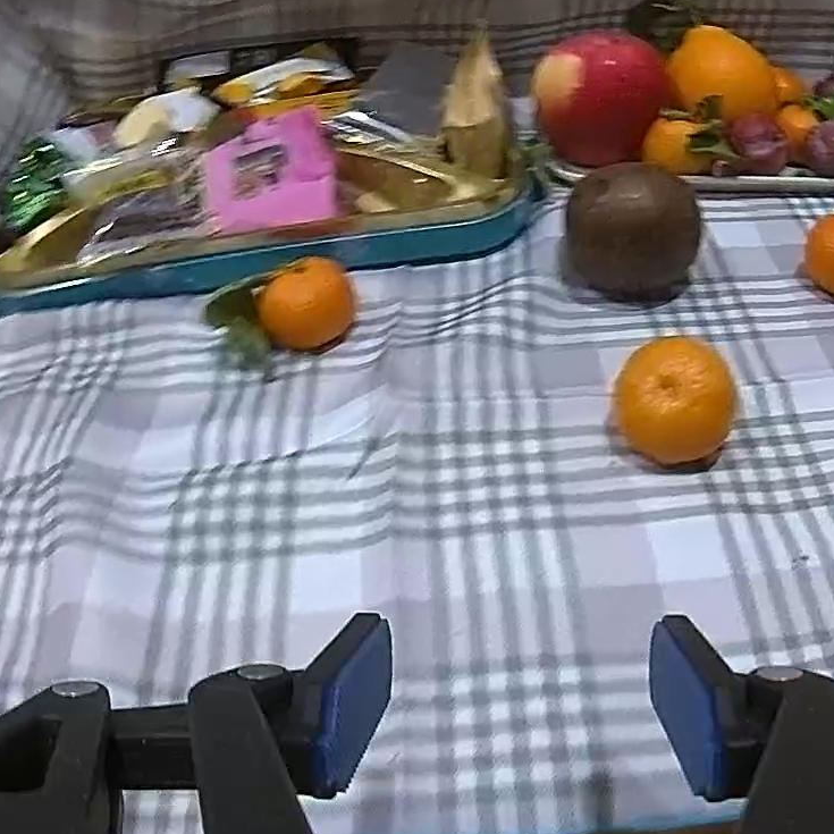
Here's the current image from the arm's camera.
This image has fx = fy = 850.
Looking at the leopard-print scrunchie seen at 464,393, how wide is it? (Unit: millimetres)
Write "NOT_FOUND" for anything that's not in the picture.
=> NOT_FOUND
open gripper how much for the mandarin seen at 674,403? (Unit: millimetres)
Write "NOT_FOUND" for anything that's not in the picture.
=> 46
